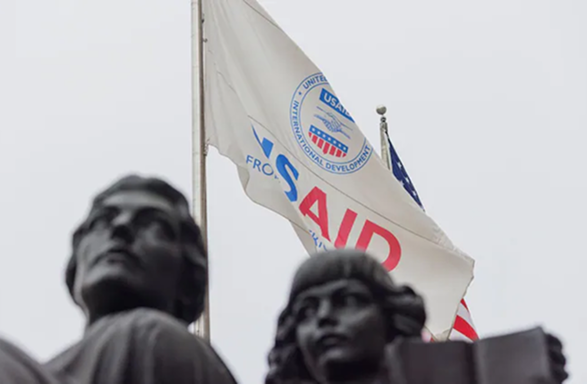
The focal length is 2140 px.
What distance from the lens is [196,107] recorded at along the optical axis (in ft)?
60.8

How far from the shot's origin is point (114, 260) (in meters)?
7.85

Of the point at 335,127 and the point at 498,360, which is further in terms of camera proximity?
the point at 335,127

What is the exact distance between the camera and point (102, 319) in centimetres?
778

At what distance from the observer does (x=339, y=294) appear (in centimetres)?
791

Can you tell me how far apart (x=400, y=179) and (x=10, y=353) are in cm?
1723

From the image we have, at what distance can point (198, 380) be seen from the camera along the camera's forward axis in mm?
7267

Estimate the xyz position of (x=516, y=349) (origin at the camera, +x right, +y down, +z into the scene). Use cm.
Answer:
(77, 55, 740)

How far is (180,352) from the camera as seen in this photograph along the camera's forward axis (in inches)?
286

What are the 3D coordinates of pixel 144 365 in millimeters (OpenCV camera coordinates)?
(-495, 579, 7142)

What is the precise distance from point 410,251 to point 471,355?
1214 cm

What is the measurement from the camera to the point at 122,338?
23.8ft

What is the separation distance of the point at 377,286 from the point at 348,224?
37.1 ft

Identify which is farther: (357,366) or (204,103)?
(204,103)

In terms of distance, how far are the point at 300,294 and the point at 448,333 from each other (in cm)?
1073

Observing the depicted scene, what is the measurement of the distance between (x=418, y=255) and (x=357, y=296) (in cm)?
1164

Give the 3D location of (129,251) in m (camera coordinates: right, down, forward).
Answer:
(-0.61, 0.22, 7.92)

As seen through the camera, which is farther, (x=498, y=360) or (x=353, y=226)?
(x=353, y=226)

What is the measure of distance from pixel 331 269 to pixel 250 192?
415 inches

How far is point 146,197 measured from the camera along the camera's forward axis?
8.34 metres

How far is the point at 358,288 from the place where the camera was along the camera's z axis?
7928 millimetres
